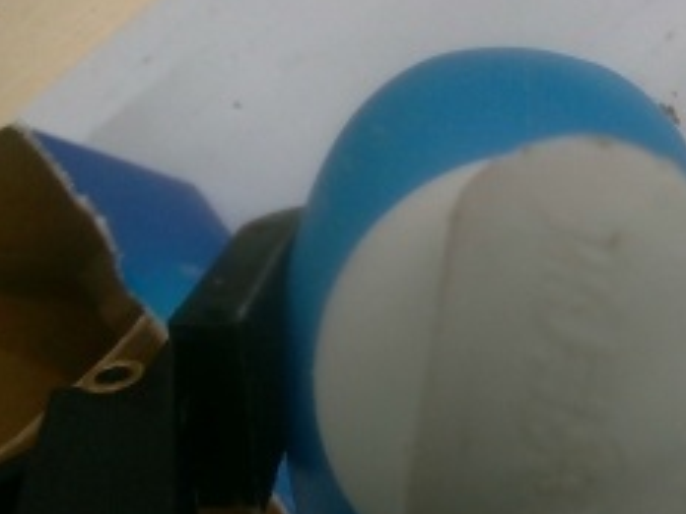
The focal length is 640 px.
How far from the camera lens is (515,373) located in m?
0.061

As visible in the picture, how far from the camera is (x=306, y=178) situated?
1.335 feet

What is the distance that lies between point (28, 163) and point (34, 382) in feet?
0.368

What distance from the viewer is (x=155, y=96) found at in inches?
16.86

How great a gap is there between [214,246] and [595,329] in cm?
32.3

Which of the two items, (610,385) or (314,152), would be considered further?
(314,152)

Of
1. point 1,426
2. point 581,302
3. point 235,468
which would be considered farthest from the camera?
point 1,426

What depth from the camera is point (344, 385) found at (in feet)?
0.220

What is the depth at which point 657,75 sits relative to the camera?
1.187ft

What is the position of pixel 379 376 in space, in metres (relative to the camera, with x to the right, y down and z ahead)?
(0.004, 0.012, 0.065)

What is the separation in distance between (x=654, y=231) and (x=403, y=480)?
35mm

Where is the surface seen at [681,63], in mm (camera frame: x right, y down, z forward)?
(203, -116, 359)

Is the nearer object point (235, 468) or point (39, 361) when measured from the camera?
point (235, 468)

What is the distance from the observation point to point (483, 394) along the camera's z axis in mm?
61

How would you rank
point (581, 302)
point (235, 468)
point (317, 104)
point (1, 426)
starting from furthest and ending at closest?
point (317, 104)
point (1, 426)
point (235, 468)
point (581, 302)

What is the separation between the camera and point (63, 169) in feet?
0.891

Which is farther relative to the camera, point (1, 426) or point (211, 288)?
point (1, 426)

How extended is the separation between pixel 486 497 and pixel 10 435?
0.290 meters

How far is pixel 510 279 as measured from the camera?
0.198 ft

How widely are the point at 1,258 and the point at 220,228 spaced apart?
11.5 cm

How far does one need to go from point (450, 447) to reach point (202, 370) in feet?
0.099

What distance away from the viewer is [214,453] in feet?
0.260

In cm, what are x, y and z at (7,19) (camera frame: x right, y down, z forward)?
(-23.1, -16.6, 46.7)
